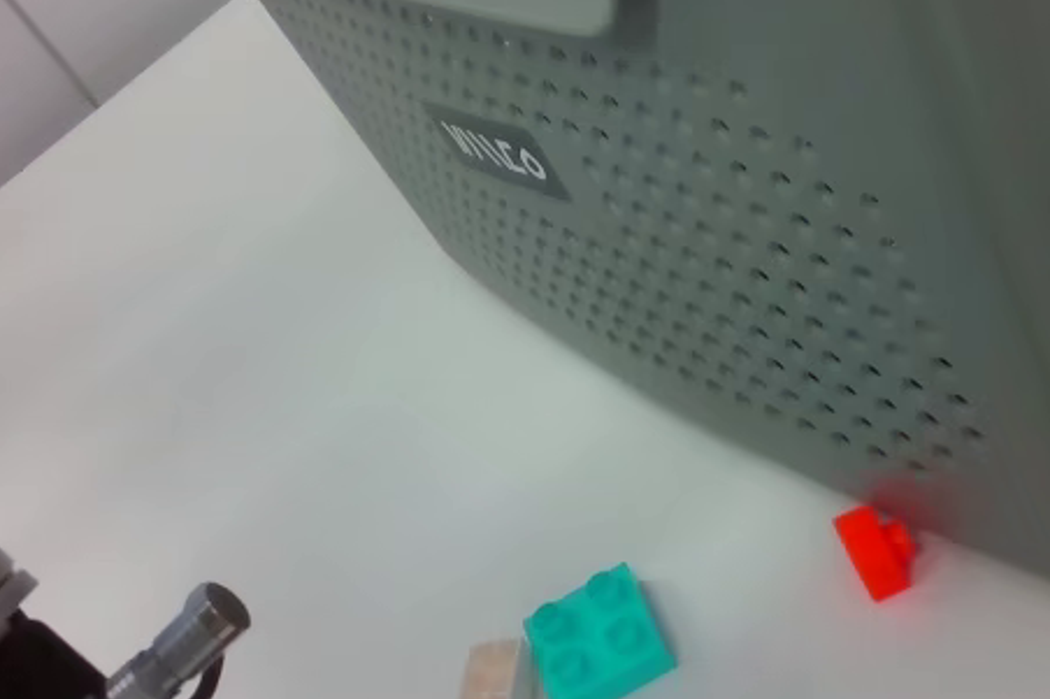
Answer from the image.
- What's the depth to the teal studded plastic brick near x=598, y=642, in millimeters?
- It's about 349mm away.
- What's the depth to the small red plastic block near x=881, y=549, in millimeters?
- It's about 324mm away.
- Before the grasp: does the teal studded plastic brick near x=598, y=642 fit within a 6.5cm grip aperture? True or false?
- True.
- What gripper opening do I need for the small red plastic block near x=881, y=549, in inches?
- My estimate is 0.6in.
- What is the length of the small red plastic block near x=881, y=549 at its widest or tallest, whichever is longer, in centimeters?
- I'd put the small red plastic block near x=881, y=549 at 2.1cm.
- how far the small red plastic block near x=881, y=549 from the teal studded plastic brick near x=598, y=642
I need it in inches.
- About 2.9in.
